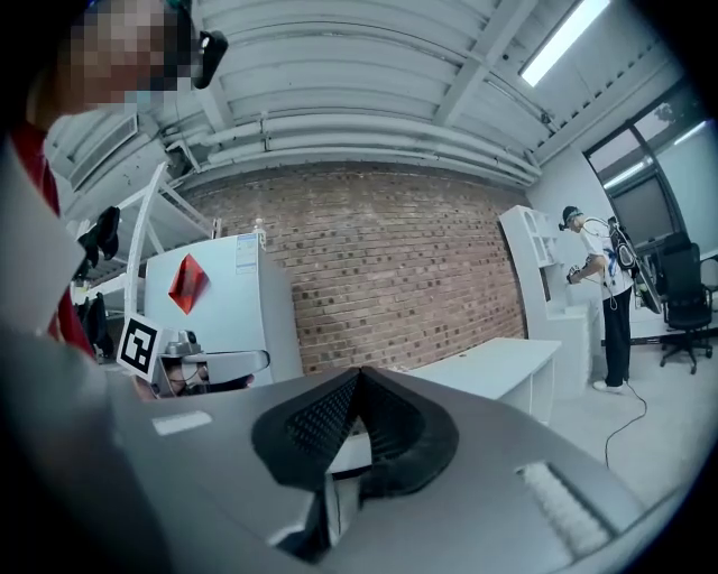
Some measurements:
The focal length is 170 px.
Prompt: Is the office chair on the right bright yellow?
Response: No, the office chair on the right is black.

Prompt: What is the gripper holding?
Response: The gripper doesn't appear to be holding anything.

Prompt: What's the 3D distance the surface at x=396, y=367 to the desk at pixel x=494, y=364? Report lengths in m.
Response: I'd say 0.623 meters.

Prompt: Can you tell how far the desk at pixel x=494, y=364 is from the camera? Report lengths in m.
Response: Close to 0.805 meters.

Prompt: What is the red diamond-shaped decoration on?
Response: The white fridge.

